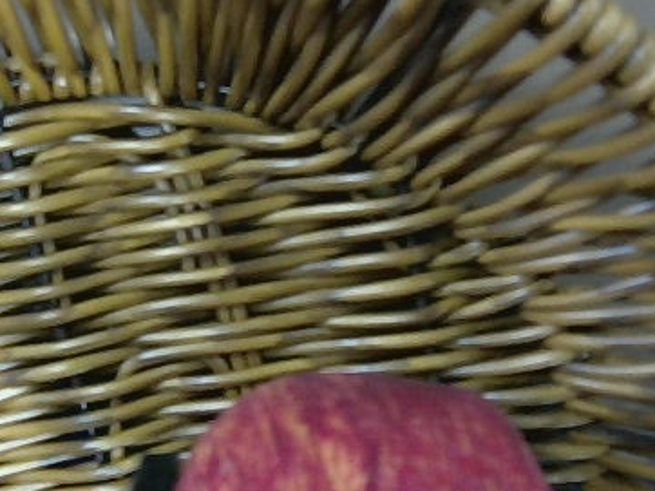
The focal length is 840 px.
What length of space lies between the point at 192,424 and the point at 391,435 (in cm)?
6.8

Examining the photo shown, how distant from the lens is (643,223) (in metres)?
0.17

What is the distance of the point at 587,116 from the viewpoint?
0.557 ft

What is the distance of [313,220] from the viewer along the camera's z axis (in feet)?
0.59

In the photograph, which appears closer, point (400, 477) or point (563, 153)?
point (400, 477)

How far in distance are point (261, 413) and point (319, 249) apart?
0.07 m

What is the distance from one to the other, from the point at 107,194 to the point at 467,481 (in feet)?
0.33

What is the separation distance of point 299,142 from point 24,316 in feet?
0.23

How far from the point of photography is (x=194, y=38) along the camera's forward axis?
175mm

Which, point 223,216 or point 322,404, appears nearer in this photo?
point 322,404

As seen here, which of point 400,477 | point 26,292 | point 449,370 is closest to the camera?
point 400,477

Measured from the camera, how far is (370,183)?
0.18 metres

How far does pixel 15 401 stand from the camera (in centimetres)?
16.3

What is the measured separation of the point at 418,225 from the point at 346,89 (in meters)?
0.03

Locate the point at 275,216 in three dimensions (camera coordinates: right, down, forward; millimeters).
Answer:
(-11, -6, 180)

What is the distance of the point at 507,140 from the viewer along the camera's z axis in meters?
0.18

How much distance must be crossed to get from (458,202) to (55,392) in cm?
9.6

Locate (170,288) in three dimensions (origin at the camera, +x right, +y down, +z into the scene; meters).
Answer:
(-0.034, 0.009, 0.180)

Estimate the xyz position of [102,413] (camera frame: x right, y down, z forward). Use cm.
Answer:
(-4.6, 3.5, 17.0)

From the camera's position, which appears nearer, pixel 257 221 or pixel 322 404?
pixel 322 404

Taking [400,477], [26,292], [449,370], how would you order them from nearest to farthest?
[400,477]
[26,292]
[449,370]

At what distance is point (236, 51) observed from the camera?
7.14 inches

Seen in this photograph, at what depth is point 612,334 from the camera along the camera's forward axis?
18.9 centimetres
